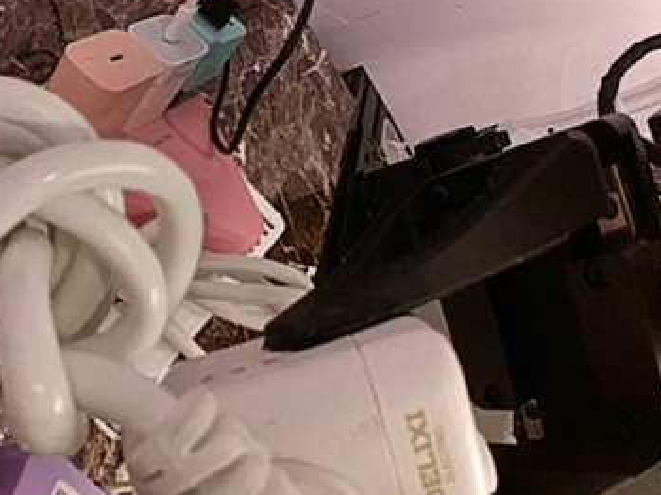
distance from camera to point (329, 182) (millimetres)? ~562 mm.
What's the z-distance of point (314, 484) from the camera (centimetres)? ~9.6 cm.
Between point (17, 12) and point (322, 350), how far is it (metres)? ~0.266 m.
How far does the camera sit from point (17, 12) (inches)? ~11.2 in.
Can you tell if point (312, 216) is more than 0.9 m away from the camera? Nope.
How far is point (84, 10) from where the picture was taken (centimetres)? ~33.0 cm.
